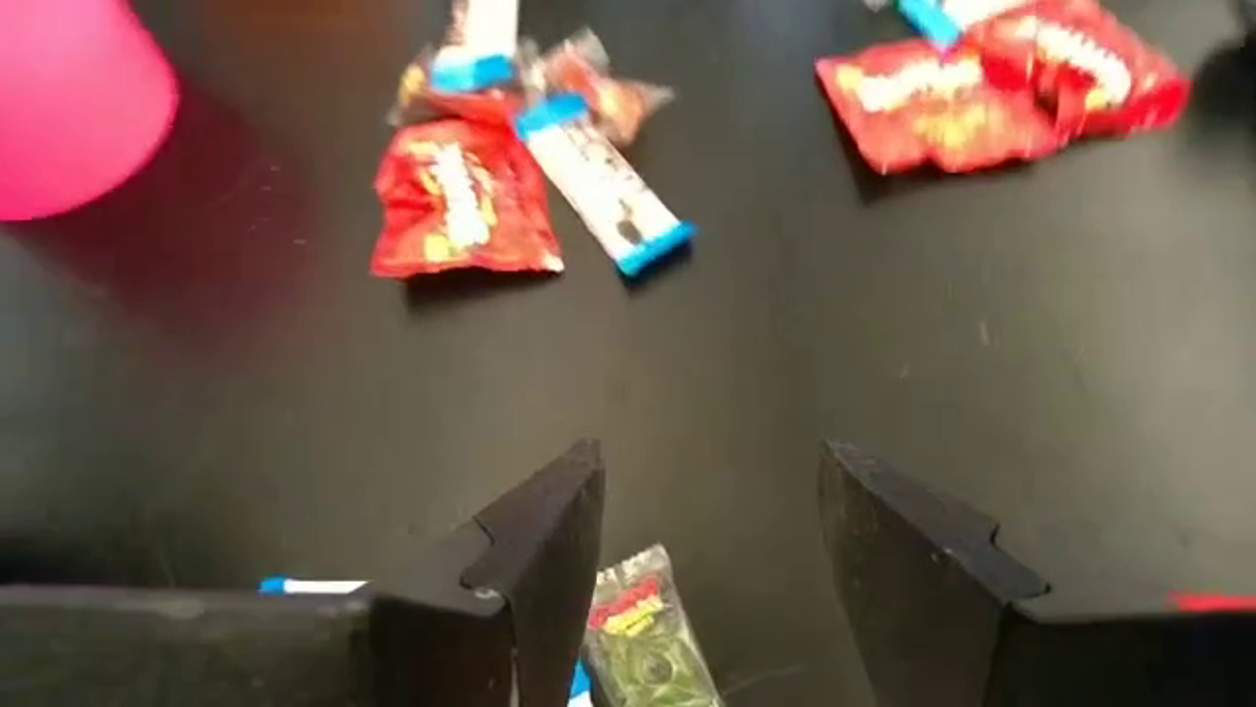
the red wrapper at pixel (923, 108) breadth (cm):
8.5
